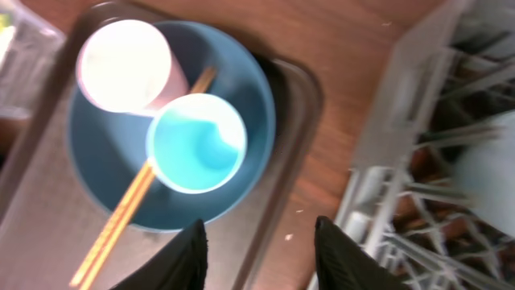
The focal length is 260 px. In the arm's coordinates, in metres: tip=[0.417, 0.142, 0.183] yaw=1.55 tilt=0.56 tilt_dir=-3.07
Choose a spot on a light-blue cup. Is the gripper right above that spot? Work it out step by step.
Light-blue cup: pixel (197, 132)
Where the gripper would land: (266, 198)
Error right in the picture ~ -0.070 m
Error up in the picture ~ 0.068 m
Picture right, in the arm's axes = (cos(yaw), sin(yaw)) = (cos(1.55), sin(1.55)) = (0.021, 1.000)
Picture up, in the arm's axes = (-sin(yaw), cos(yaw)) = (-1.000, 0.021)
Move = error right * picture right + error up * picture up = -0.070 * (0.021, 1.000) + 0.068 * (-1.000, 0.021) = (-0.069, -0.069) m
Goal = tip + move = (0.417, 0.142) + (-0.069, -0.069) = (0.348, 0.073) m
Length of the move = sqrt((-0.069)**2 + (-0.069)**2) = 0.098 m
Lined up (within 0.02 m)? 0.098 >= 0.02, so no
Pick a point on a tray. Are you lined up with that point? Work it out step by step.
Tray: pixel (52, 220)
Where the gripper would land: (266, 198)
Error right in the picture ~ -0.243 m
Error up in the picture ~ -0.028 m
Picture right, in the arm's axes = (cos(yaw), sin(yaw)) = (cos(1.55), sin(1.55)) = (0.021, 1.000)
Picture up, in the arm's axes = (-sin(yaw), cos(yaw)) = (-1.000, 0.021)
Move = error right * picture right + error up * picture up = -0.243 * (0.021, 1.000) + (-0.028) * (-1.000, 0.021) = (0.023, -0.244) m
Goal = tip + move = (0.417, 0.142) + (0.023, -0.244) = (0.440, -0.102) m
Length of the move = sqrt(0.023**2 + (-0.244)**2) = 0.245 m
Lined up (within 0.02 m)? 0.245 >= 0.02, so no
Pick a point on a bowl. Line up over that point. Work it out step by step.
Bowl: pixel (106, 133)
Where the gripper would land: (266, 198)
Error right in the picture ~ -0.174 m
Error up in the picture ~ 0.069 m
Picture right, in the arm's axes = (cos(yaw), sin(yaw)) = (cos(1.55), sin(1.55)) = (0.021, 1.000)
Picture up, in the arm's axes = (-sin(yaw), cos(yaw)) = (-1.000, 0.021)
Move = error right * picture right + error up * picture up = -0.174 * (0.021, 1.000) + 0.069 * (-1.000, 0.021) = (-0.073, -0.173) m
Goal = tip + move = (0.417, 0.142) + (-0.073, -0.173) = (0.344, -0.031) m
Length of the move = sqrt((-0.073)**2 + (-0.173)**2) = 0.188 m
Lined up before the move (within 0.02 m)? 0.188 >= 0.02, so no
